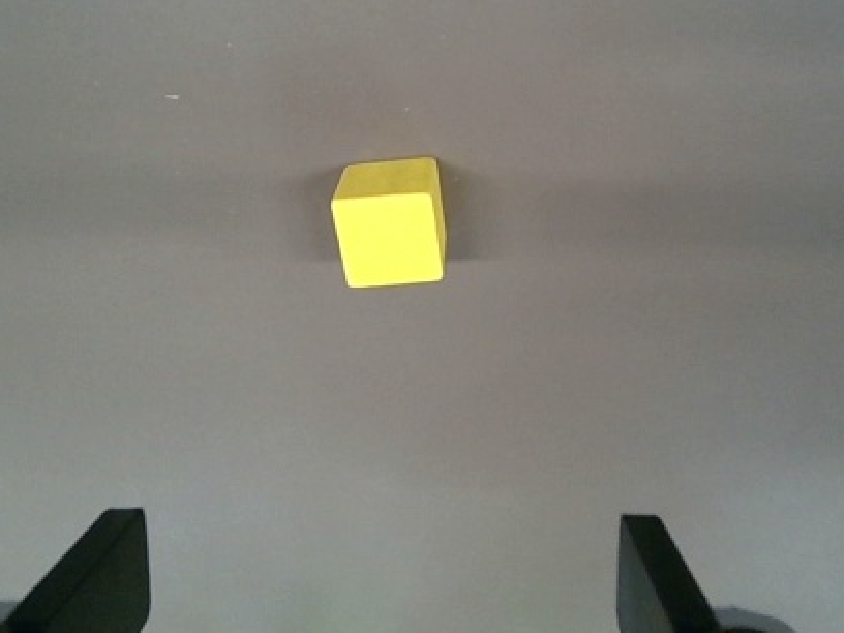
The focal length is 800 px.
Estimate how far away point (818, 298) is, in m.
0.453
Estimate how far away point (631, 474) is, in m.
0.519
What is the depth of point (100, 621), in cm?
12.9
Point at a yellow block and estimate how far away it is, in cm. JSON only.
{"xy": [389, 224], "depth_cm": 38.7}
